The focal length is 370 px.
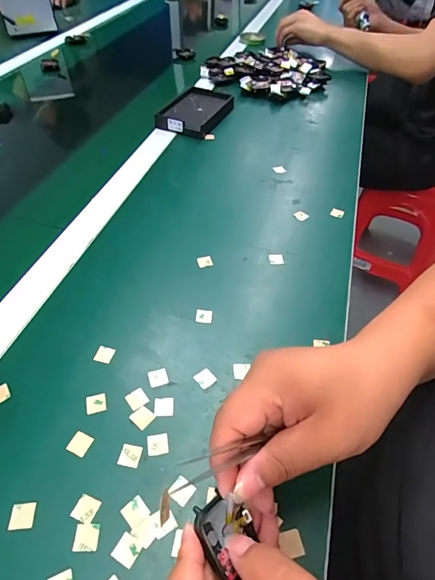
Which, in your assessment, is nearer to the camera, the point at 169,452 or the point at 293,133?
the point at 169,452

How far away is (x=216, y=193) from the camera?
502 mm

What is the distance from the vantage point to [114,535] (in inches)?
9.92

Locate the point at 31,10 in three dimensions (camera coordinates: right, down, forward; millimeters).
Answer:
(-473, -712, 955)

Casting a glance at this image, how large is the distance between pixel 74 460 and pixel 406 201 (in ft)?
3.911

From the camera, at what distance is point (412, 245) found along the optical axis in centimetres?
154.5

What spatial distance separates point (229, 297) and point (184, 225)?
124 millimetres

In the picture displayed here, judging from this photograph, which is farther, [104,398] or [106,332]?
[106,332]

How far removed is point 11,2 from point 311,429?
1201 mm

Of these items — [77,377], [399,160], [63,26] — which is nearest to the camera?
[77,377]

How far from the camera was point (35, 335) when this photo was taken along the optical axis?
356mm

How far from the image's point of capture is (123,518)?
0.847 ft

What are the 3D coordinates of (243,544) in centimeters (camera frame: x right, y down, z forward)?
(1.5, 14.4, 21.2)

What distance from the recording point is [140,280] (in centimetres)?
41.2

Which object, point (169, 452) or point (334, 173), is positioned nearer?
point (169, 452)

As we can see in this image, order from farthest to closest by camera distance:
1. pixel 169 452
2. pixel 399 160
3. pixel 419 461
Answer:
1. pixel 399 160
2. pixel 169 452
3. pixel 419 461

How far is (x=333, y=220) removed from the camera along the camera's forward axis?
0.486 metres

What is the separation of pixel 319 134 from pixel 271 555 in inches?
24.98

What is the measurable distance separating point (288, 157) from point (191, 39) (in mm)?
1881

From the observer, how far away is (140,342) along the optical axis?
356mm

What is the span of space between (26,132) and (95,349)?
1.792 metres

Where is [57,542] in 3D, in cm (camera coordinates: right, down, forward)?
(-10.6, 16.7, 24.8)

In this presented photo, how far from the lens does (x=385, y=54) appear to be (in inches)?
31.66
